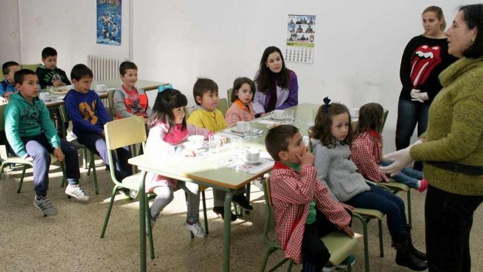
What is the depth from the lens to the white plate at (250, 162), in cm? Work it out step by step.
Edge pixels: (241, 159), (263, 159)
Real size across the line of sight ≈ 12.1 cm
Apparent size = 263 - 241 = 22 px
Focal length ≈ 440 px
Distance from the camera = focal length × real size / apparent size = 440 × 12.1 / 22 = 242.0 cm
